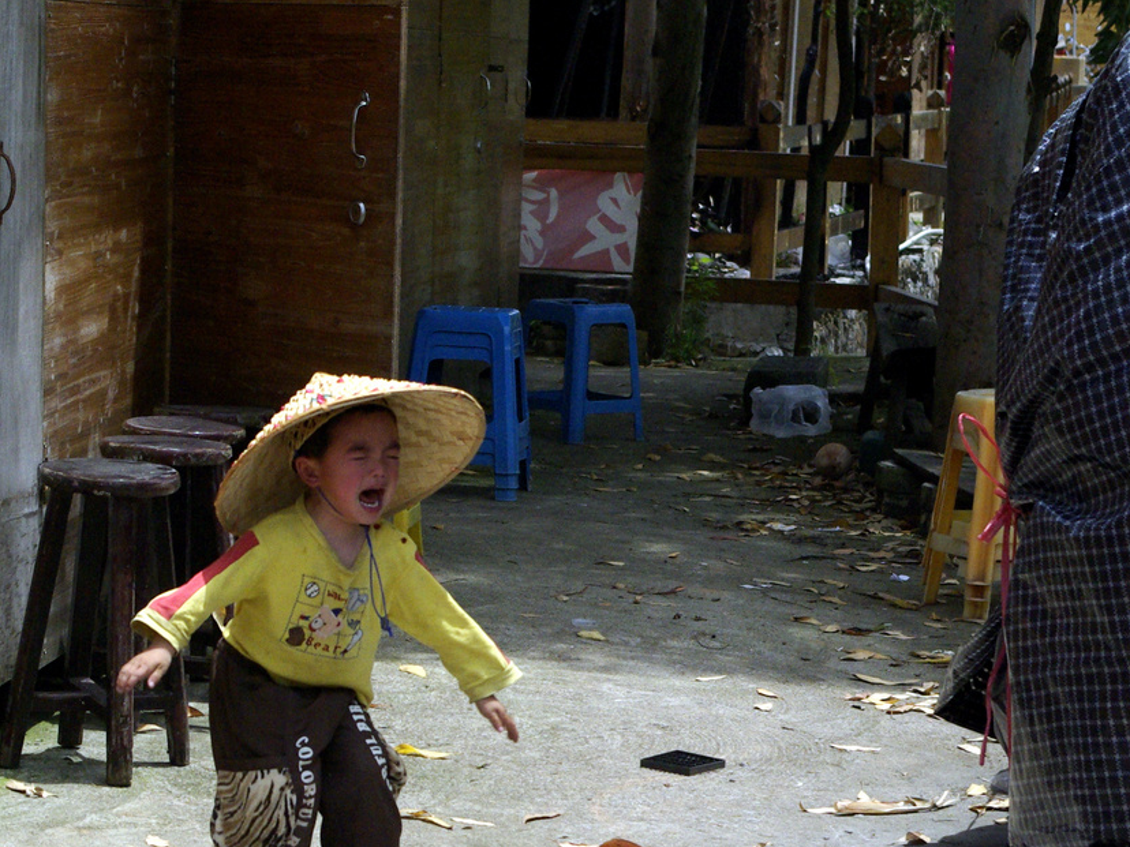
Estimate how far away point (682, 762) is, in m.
7.320
